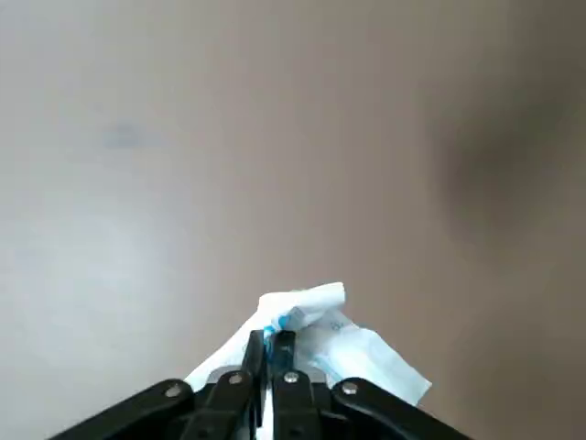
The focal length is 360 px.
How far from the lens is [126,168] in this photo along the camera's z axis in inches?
12.23

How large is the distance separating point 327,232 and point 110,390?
1.003 ft

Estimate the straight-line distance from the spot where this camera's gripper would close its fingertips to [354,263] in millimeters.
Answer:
163

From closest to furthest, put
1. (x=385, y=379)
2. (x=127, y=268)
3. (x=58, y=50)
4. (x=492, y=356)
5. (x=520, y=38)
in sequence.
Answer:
(x=385, y=379)
(x=520, y=38)
(x=58, y=50)
(x=492, y=356)
(x=127, y=268)

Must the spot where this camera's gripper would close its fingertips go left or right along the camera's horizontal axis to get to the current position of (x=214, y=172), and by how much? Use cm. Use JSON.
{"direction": "left", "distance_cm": 5.9}

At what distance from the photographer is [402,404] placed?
94 mm

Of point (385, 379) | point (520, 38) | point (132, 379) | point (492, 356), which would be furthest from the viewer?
point (132, 379)

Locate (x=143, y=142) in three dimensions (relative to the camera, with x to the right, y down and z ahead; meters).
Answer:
(-0.129, -0.067, 0.302)

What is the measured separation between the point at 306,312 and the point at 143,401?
0.241 feet

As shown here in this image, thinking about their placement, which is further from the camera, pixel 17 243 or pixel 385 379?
pixel 17 243

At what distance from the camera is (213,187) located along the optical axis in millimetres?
304

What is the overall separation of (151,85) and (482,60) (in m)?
0.252

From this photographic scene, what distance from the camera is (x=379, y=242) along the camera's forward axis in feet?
0.976

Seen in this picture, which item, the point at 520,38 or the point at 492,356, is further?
the point at 492,356

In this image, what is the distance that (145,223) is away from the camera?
32.4cm

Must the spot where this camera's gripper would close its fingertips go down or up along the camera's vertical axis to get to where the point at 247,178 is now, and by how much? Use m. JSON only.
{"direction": "up", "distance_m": 0.091}

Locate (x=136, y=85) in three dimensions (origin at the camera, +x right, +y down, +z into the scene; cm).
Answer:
(-12.9, -11.1, 28.8)

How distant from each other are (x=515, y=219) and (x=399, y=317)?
0.124 metres

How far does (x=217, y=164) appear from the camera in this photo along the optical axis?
29.8 cm

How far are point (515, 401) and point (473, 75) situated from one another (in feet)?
0.945

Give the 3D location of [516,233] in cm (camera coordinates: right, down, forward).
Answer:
(17.7, 0.9, 27.9)

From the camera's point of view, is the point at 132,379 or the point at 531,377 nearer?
the point at 531,377

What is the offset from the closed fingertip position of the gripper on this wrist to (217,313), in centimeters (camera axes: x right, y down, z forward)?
(-6.5, 3.3, 18.5)

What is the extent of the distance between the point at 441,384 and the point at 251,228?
228 mm

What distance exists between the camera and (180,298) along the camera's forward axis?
34.1cm

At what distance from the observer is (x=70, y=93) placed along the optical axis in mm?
298

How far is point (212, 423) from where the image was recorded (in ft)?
0.267
